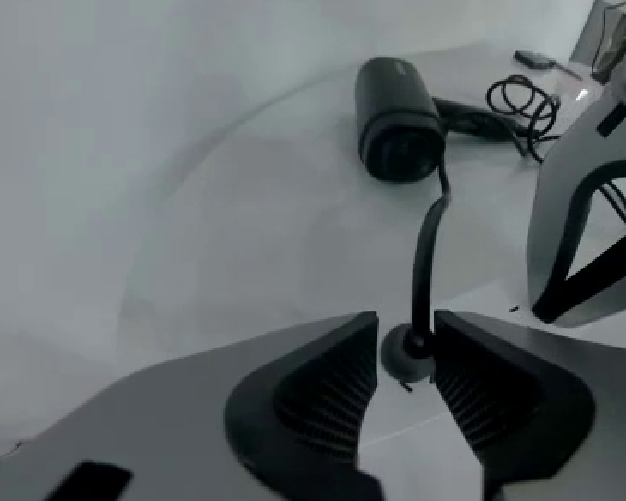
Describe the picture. A gripper with dark ridged pads reaches over a pale surface toward a dark strip with a rounded end, with a black hair dryer and its coiled cord beyond and part of another gripper-like device at the right.
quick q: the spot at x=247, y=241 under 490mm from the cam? yes
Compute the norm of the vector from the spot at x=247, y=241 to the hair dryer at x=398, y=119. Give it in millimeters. 149mm
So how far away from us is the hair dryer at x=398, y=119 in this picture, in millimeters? 163mm
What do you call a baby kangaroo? A joey
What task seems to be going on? The gripper seems to be handling a dark strap or cord-like piece near a hair dryer, though the exact goal isn't clear.
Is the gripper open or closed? The gripper is partly open, with a gap between its two jaws.
